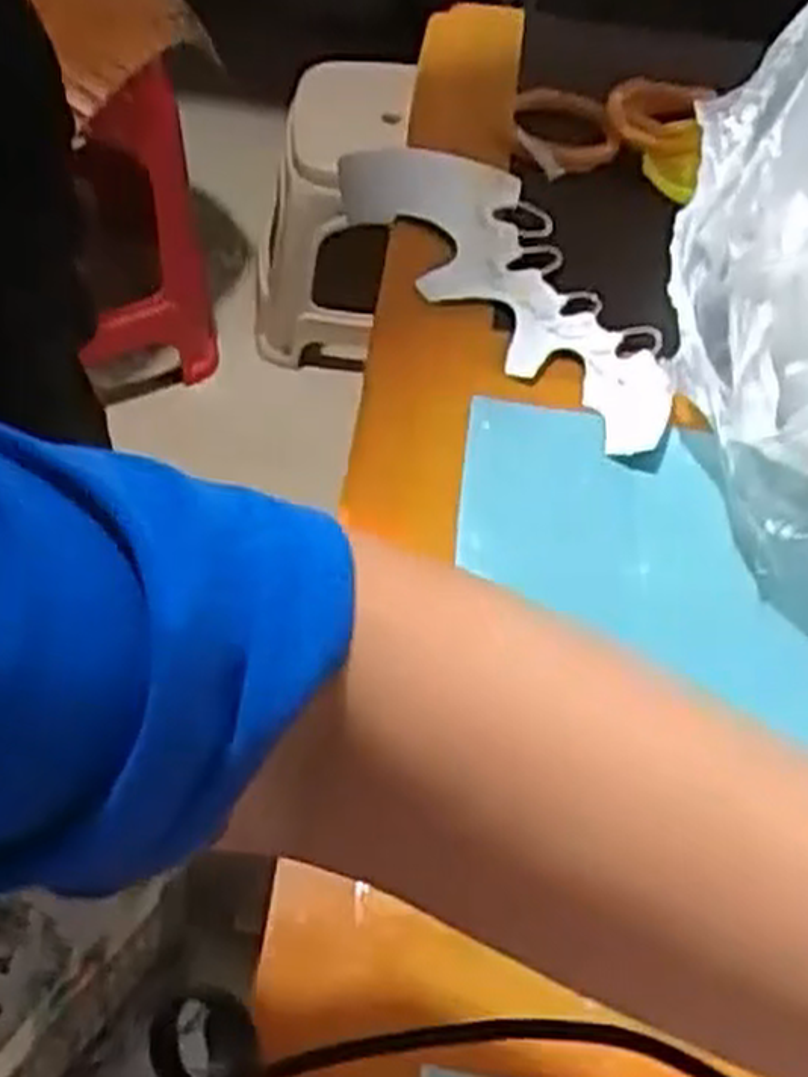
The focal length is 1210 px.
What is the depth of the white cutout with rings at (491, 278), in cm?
55.1
